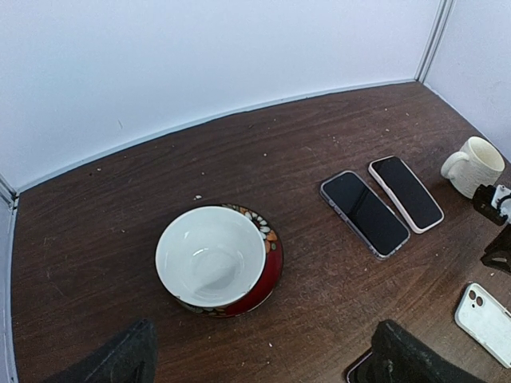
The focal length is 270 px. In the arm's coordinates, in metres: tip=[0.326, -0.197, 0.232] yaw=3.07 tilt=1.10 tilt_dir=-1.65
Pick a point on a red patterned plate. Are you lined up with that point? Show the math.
Red patterned plate: at (261, 291)
Spot straight below the gripper: (260, 367)
Offset right in the picture: about -0.001 m
Offset up in the picture: about 0.085 m
Picture right, in the arm's axes = (cos(yaw), sin(yaw)) = (cos(3.07), sin(3.07)) = (-0.997, 0.072)
Picture up, in the arm's axes = (-sin(yaw), cos(yaw)) = (-0.072, -0.997)
Move = offset right * picture right + offset up * picture up = -0.001 * (-0.997, 0.072) + 0.085 * (-0.072, -0.997) = (-0.005, -0.085) m
New position = tip + move = (0.326, -0.197) + (-0.005, -0.085) = (0.321, -0.282) m
Length of the move = sqrt((-0.005)^2 + (-0.085)^2) = 0.085 m
Lined up (within 0.02 m)? 0.085 >= 0.02, so no
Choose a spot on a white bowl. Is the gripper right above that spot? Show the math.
White bowl: at (210, 250)
Spot straight below the gripper: (260, 367)
Offset right in the picture: about -0.064 m
Offset up in the picture: about 0.133 m
Picture right, in the arm's axes = (cos(yaw), sin(yaw)) = (cos(3.07), sin(3.07)) = (-0.997, 0.072)
Picture up, in the arm's axes = (-sin(yaw), cos(yaw)) = (-0.072, -0.997)
Move = offset right * picture right + offset up * picture up = -0.064 * (-0.997, 0.072) + 0.133 * (-0.072, -0.997) = (0.054, -0.137) m
New position = tip + move = (0.326, -0.197) + (0.054, -0.137) = (0.380, -0.334) m
Length of the move = sqrt(0.054^2 + (-0.137)^2) = 0.147 m
Lined up (within 0.02 m)? 0.147 >= 0.02, so no
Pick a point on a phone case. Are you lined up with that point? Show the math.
Phone case: at (480, 315)
Spot straight below the gripper: (260, 367)
Offset right in the picture: about 0.328 m
Offset up in the picture: about 0.030 m
Picture right, in the arm's axes = (cos(yaw), sin(yaw)) = (cos(3.07), sin(3.07)) = (-0.997, 0.072)
Picture up, in the arm's axes = (-sin(yaw), cos(yaw)) = (-0.072, -0.997)
Move = offset right * picture right + offset up * picture up = 0.328 * (-0.997, 0.072) + 0.030 * (-0.072, -0.997) = (-0.329, -0.006) m
New position = tip + move = (0.326, -0.197) + (-0.329, -0.006) = (-0.003, -0.203) m
Length of the move = sqrt((-0.329)^2 + (-0.006)^2) = 0.329 m
Lined up (within 0.02 m)? 0.329 >= 0.02, so no
